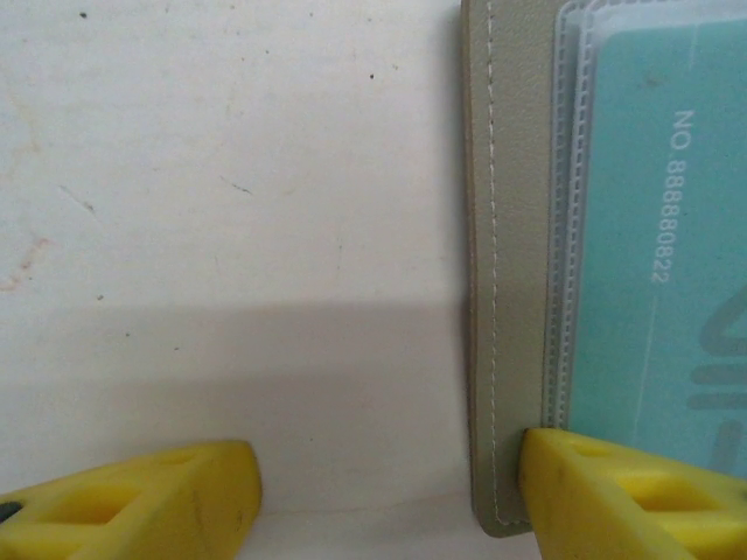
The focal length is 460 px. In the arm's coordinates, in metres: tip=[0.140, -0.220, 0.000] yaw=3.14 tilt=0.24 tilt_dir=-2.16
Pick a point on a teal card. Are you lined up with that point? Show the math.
Teal card: pixel (660, 350)
Spot straight below the gripper: (381, 450)
Error right in the picture: about 0.048 m
Error up in the picture: about 0.023 m
Picture right, in the arm's axes = (cos(yaw), sin(yaw)) = (cos(3.14), sin(3.14)) = (-1.000, 0.002)
Picture up, in the arm's axes = (-sin(yaw), cos(yaw)) = (-0.002, -1.000)
Move = error right * picture right + error up * picture up = 0.048 * (-1.000, 0.002) + 0.023 * (-0.002, -1.000) = (-0.048, -0.023) m
Goal = tip + move = (0.140, -0.220) + (-0.048, -0.023) = (0.092, -0.243) m
Distance to move = sqrt((-0.048)^2 + (-0.023)^2) = 0.053 m
Lined up (within 0.02 m)? 0.053 >= 0.02, so no
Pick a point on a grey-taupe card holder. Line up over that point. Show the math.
Grey-taupe card holder: pixel (507, 37)
Spot straight below the gripper: (381, 450)
Error right in the picture: about 0.018 m
Error up in the picture: about 0.074 m
Picture right, in the arm's axes = (cos(yaw), sin(yaw)) = (cos(3.14), sin(3.14)) = (-1.000, 0.002)
Picture up, in the arm's axes = (-sin(yaw), cos(yaw)) = (-0.002, -1.000)
Move = error right * picture right + error up * picture up = 0.018 * (-1.000, 0.002) + 0.074 * (-0.002, -1.000) = (-0.018, -0.074) m
Goal = tip + move = (0.140, -0.220) + (-0.018, -0.074) = (0.122, -0.294) m
Distance to move = sqrt((-0.018)^2 + (-0.074)^2) = 0.076 m
Lined up to begin with (within 0.02 m)? 0.076 >= 0.02, so no
